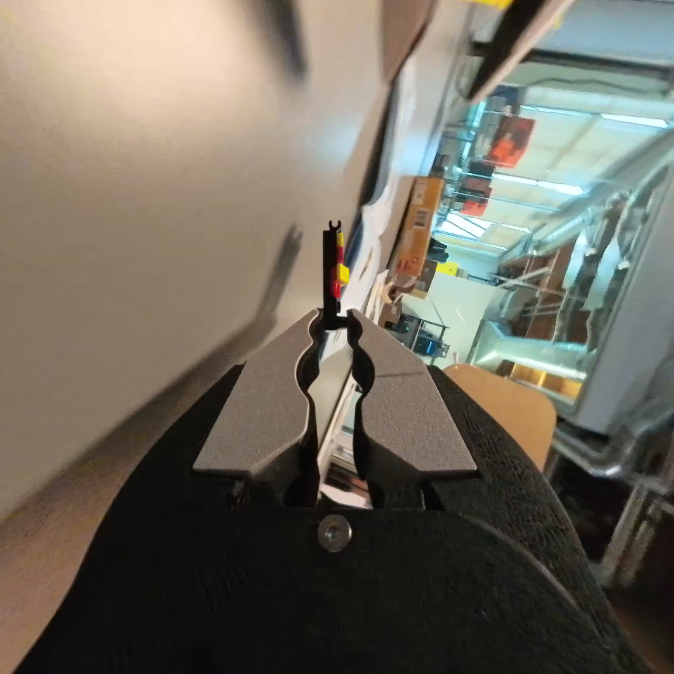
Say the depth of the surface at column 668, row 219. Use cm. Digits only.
228.4
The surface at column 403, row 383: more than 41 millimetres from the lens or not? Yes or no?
yes
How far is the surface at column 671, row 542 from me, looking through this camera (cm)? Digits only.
211.9
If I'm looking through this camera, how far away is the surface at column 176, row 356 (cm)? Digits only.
9.0
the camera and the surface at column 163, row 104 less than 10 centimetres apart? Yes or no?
yes
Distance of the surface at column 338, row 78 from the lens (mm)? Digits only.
131
